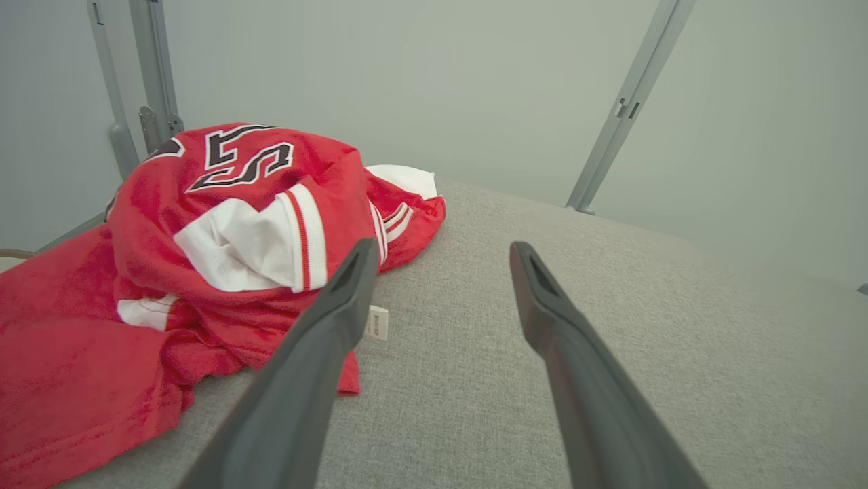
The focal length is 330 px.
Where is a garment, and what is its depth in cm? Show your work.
Position in the image: (161, 303)
Opposite edges: (118, 191), (242, 367)
Size in pixels = √((242 - 118)² + (367 - 191)²) = 215 px
True size ≈ 11.5 cm
Distance from the camera = focal length · true size / size in pixels = 330 · 11.5 / 215 = 17.7 cm
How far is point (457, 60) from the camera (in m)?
0.646
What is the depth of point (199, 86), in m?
0.706
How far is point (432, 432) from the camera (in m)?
0.184
